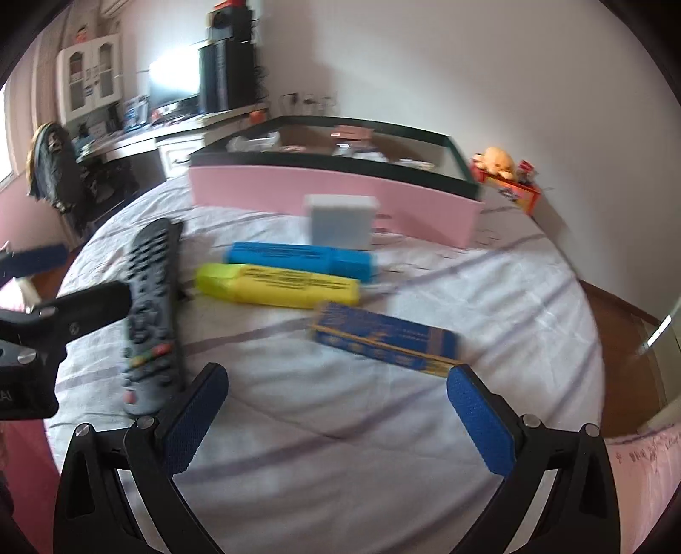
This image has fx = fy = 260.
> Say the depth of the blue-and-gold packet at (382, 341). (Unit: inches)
About 4.9 inches.
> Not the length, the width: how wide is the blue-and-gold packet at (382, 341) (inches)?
About 0.9 inches.
